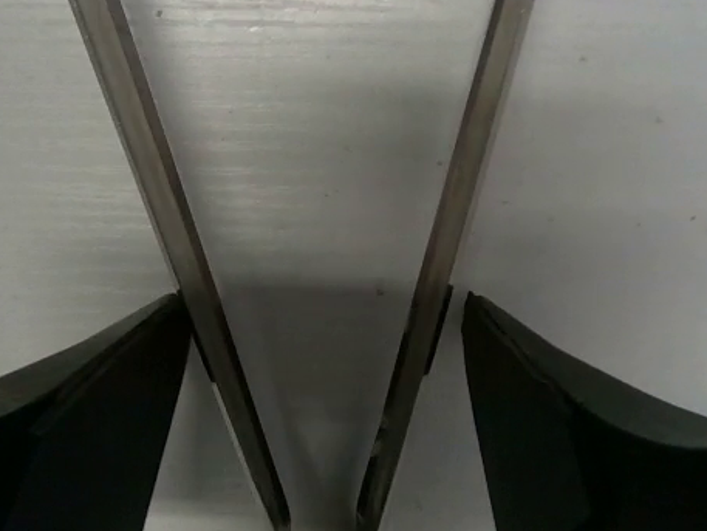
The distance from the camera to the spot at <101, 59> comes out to 13.0 cm.
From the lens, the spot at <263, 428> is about 16.1 cm away.
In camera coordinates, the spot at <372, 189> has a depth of 14.1 cm.
